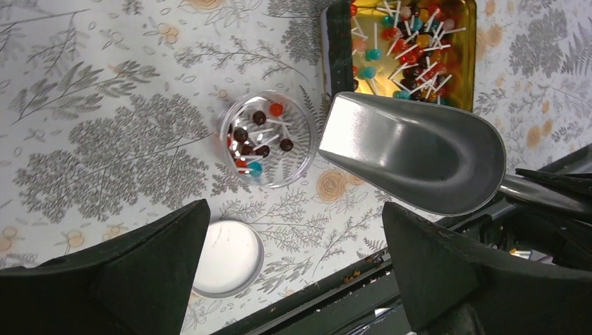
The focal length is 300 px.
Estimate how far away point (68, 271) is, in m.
0.063
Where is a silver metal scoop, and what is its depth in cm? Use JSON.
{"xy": [422, 148], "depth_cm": 24.9}
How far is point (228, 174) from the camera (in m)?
0.301
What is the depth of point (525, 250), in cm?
52.8
